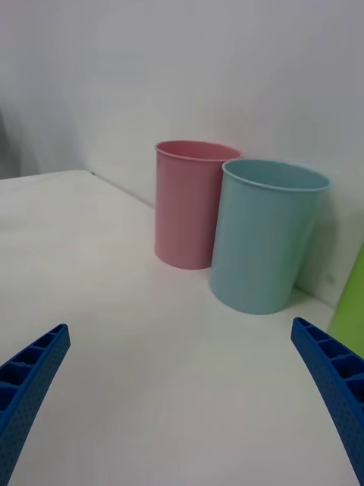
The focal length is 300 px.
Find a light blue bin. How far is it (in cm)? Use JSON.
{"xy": [265, 236], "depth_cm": 42.8}
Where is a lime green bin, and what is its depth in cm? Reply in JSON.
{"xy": [353, 304], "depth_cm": 36.4}
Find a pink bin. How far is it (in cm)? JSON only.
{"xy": [190, 203], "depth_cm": 52.9}
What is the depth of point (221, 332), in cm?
45.6
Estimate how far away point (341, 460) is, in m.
0.31
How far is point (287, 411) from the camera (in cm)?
35.2
